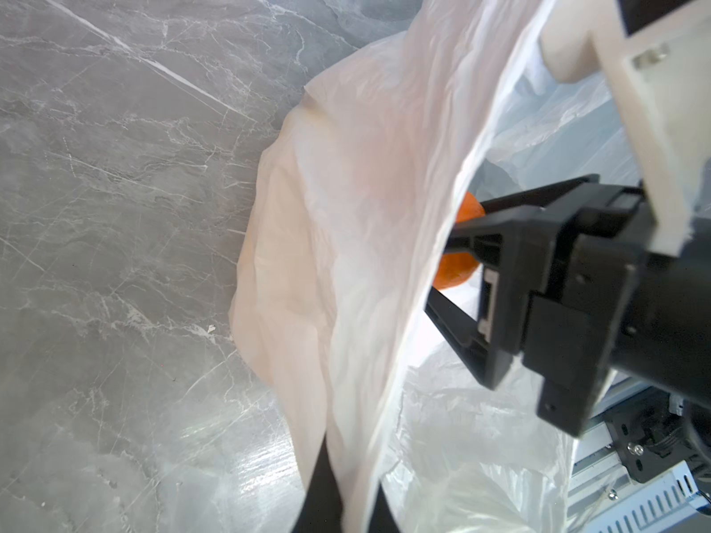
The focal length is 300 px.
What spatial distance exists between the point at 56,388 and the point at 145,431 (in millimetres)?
83

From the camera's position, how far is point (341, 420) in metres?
0.084

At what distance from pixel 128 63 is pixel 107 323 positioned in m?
0.249

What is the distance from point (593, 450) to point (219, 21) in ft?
1.950

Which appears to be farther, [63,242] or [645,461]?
[645,461]

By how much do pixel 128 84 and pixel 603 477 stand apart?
2.045ft

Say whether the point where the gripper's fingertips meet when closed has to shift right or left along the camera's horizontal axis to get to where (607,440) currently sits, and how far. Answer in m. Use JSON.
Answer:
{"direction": "right", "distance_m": 0.271}

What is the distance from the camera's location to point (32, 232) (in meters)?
0.264

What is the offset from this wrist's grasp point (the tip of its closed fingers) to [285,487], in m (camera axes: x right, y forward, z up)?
(-0.061, 0.175, -0.138)

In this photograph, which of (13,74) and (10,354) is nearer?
(10,354)

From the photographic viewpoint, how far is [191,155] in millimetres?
298

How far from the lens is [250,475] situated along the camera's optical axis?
0.267 m

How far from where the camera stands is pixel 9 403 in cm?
24.4

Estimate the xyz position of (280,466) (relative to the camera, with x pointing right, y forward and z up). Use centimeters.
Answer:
(-6.9, 27.2, -17.0)

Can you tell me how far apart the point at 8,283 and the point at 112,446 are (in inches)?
6.46

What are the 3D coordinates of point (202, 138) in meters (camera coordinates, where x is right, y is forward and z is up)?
(-0.159, 0.302, 0.124)

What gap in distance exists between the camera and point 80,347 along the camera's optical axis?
0.258 metres

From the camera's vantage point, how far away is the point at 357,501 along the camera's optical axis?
0.066 metres

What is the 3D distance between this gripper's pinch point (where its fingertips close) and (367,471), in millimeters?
26

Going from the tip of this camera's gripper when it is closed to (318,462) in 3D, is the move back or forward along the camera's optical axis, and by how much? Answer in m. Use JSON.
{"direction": "back", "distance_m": 0.018}

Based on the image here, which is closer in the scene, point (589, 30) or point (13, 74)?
point (589, 30)

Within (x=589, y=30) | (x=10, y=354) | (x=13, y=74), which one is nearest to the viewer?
(x=589, y=30)

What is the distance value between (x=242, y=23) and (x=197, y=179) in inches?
7.10

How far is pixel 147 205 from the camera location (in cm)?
28.4

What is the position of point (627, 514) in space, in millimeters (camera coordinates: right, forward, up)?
(280, 321, -239)

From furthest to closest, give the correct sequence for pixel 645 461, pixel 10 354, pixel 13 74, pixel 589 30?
pixel 645 461 > pixel 13 74 > pixel 10 354 > pixel 589 30

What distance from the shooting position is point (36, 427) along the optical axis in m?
0.245
